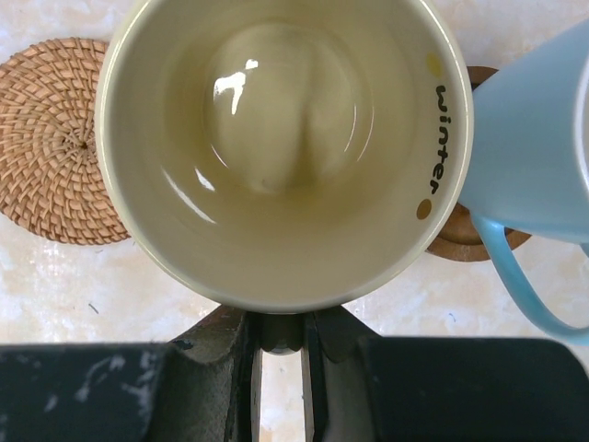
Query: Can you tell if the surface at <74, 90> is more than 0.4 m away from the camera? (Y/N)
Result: N.
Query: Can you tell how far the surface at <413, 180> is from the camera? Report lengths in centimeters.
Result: 10 cm.
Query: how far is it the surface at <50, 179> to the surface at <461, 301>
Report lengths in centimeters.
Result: 25 cm.
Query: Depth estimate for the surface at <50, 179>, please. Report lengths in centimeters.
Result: 19 cm.
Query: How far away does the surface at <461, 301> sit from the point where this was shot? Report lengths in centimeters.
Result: 22 cm.
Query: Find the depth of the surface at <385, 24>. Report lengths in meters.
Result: 0.09 m.
